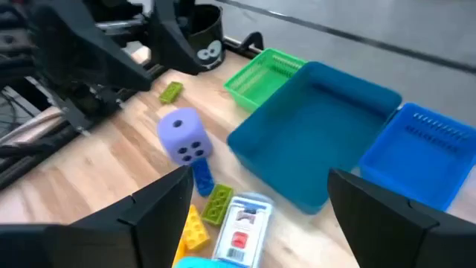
- The purple die near 182,137: nearer than 15 centimeters to the end effector's fingertips? True or false?
= False
